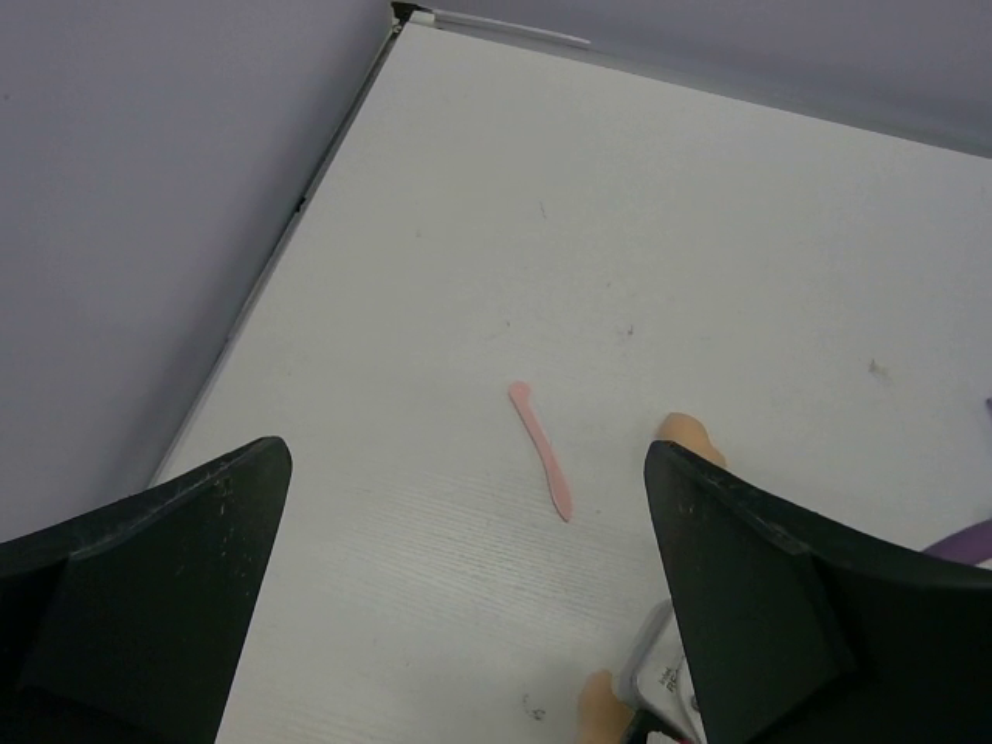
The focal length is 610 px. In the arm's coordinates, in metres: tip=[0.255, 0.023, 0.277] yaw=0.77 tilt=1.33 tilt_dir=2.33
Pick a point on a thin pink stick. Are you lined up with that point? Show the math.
Thin pink stick: pixel (518, 391)
Going straight down, the gripper lands at: (470, 585)
Offset right in the image ≈ 0.033 m
Offset up in the image ≈ 0.136 m
Image right, in the arm's axes = (cos(yaw), sin(yaw)) = (cos(0.77), sin(0.77)) = (0.718, 0.696)
Image up, in the arm's axes = (-sin(yaw), cos(yaw)) = (-0.696, 0.718)
Move = offset right · image right + offset up · image up = 0.033 · (0.718, 0.696) + 0.136 · (-0.696, 0.718) = (-0.071, 0.121) m
New position = tip + move = (0.255, 0.023) + (-0.071, 0.121) = (0.184, 0.144) m
Distance to move = √((-0.071)² + 0.121²) = 0.140 m
Lined up (within 0.02 m)? 0.140 ≥ 0.02, so no
